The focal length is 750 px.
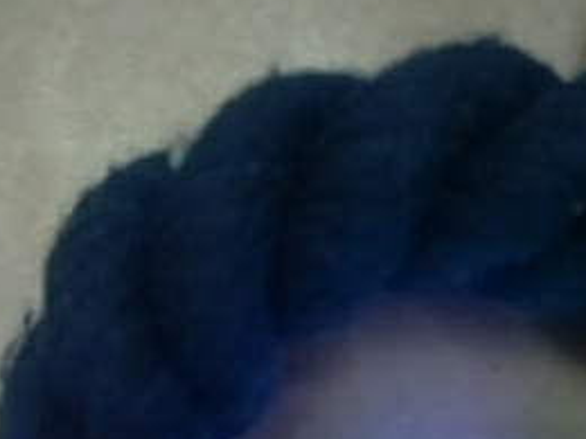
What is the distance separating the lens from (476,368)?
0.206 ft

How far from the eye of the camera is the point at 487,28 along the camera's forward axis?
6.7cm

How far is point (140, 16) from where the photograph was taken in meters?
0.065

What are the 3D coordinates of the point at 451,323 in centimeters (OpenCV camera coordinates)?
(1.3, 0.9, 6.3)

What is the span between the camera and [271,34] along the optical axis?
0.066m

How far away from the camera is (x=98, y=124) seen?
2.52 inches

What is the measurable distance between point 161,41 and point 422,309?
0.105 ft

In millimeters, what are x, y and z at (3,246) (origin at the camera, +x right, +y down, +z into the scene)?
(-25, 2, 62)

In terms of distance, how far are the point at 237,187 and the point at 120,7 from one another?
2.0 centimetres

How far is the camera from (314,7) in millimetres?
66

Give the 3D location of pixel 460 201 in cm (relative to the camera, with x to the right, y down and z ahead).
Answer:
(1.3, -0.1, 6.0)

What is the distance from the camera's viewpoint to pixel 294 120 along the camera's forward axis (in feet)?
0.205

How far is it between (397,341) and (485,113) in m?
0.020

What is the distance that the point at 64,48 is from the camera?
65mm

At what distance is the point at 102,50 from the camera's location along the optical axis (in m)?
0.065
